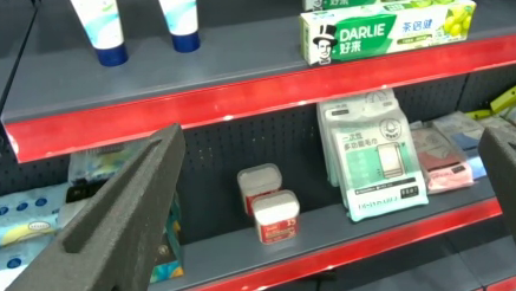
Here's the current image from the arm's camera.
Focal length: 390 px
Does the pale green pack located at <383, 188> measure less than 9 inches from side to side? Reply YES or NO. YES.
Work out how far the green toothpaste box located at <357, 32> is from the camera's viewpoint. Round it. 18 inches.
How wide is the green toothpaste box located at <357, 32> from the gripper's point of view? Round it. 2 inches.
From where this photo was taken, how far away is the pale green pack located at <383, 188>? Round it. 32 inches.
